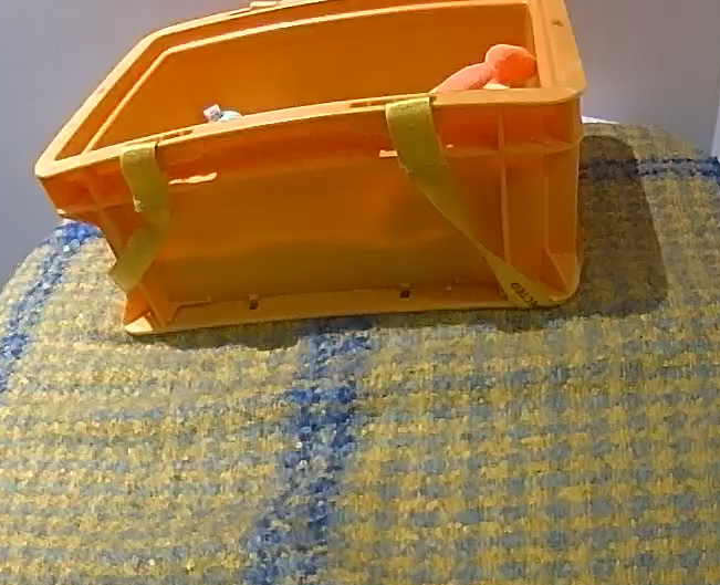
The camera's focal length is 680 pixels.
**Question:** Which one is more in the foreground, the spot at (514,244) or the spot at (501,116)?
**Answer:** the spot at (501,116)

**Question:** Next, the distance between the spot at (514,244) and the spot at (531,114). Round it.
**Answer:** approx. 0.08 m

**Question:** Which has the larger distance to the camera, the spot at (82,441) or the spot at (664,429)?
**Answer:** the spot at (82,441)

**Question:** The spot at (482,114) — depth? Round it.
**Answer:** approx. 0.29 m

**Question:** At what distance from the camera does the spot at (531,114) appear? Round it.
**Answer:** approx. 0.29 m

**Question:** Under 0.2 m from the camera, the spot at (195,286)? (yes/no)
**Answer:** no

